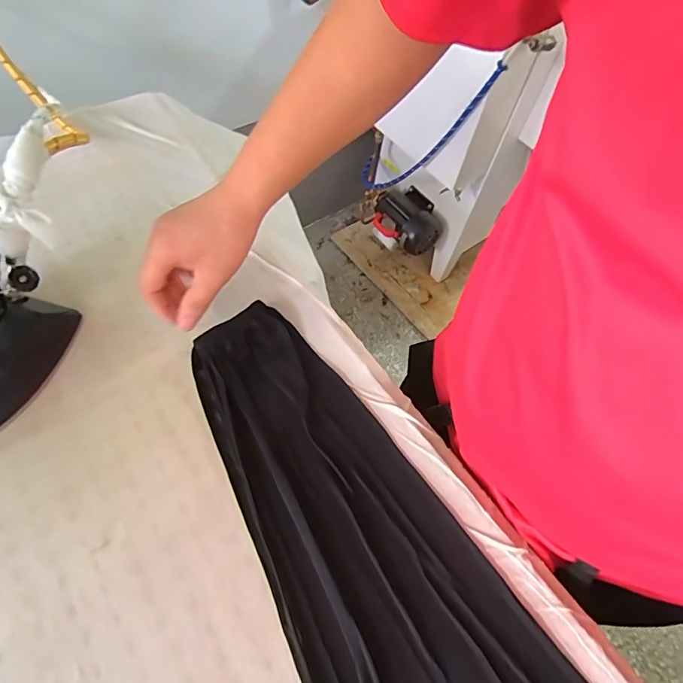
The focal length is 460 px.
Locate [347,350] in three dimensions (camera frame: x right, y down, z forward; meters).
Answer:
(0.006, 0.009, 0.491)

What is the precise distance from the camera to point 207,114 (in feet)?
3.890

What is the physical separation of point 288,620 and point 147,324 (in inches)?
12.47

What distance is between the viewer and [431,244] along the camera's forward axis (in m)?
1.485

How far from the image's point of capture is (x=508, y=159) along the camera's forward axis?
4.164ft

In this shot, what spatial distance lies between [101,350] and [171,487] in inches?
6.58

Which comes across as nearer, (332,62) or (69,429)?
(332,62)

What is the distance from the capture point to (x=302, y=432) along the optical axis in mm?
430

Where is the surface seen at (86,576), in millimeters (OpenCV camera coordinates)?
(-198, 183, 361)

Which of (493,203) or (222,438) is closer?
(222,438)

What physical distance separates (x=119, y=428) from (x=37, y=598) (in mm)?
140

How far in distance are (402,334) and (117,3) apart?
1130 millimetres

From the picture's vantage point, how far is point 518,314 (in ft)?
0.997

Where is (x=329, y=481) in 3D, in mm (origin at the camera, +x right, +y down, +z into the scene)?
(-11, 126, 419)

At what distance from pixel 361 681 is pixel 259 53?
1.288m

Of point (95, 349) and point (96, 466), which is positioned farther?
point (95, 349)

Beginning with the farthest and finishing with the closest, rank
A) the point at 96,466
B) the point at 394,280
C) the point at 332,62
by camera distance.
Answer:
the point at 394,280 → the point at 96,466 → the point at 332,62

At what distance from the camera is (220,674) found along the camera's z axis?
1.101 ft

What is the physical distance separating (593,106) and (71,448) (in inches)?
17.77

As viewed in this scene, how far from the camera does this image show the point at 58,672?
0.329 m

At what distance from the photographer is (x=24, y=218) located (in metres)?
0.430

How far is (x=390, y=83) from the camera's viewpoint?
380 millimetres

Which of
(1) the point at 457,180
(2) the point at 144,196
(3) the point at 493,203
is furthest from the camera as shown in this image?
(3) the point at 493,203
